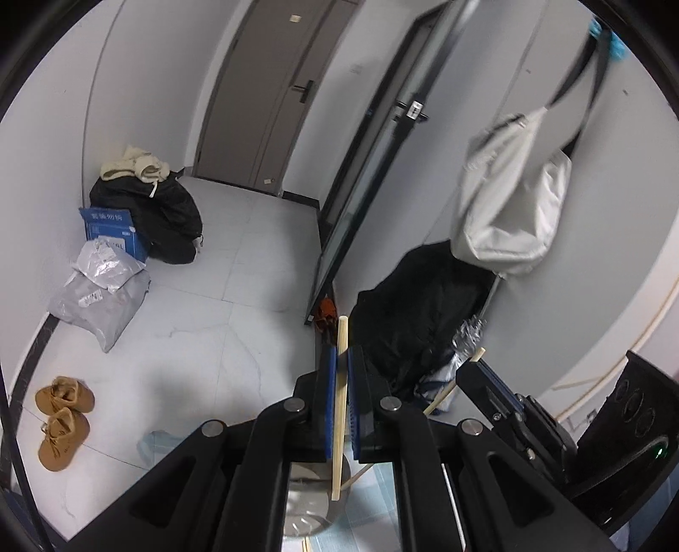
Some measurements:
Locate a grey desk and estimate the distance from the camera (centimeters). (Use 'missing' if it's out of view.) missing
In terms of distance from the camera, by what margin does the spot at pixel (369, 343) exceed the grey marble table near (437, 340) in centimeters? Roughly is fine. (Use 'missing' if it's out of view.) missing
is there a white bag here Yes
